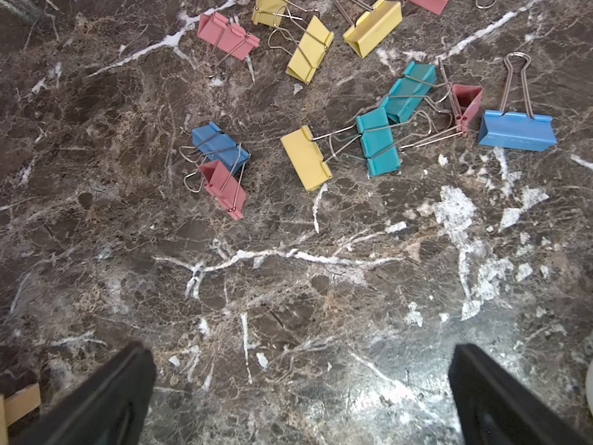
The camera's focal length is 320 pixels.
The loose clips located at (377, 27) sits 27 cm from the gripper's fingertips.
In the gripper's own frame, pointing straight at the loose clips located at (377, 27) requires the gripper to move up.
